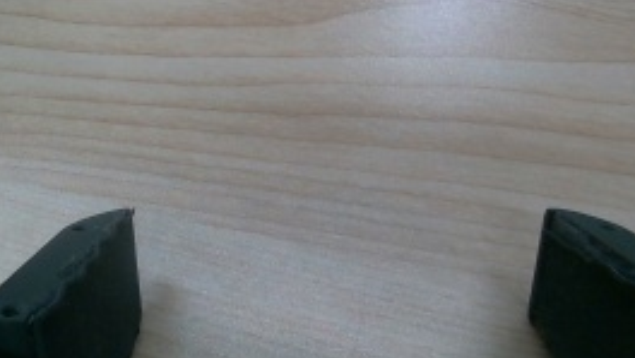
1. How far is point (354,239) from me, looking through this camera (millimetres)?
111 mm
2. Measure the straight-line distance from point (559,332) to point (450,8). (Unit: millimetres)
98 mm
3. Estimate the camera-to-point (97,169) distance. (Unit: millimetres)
118 mm
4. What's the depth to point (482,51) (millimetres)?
141 mm
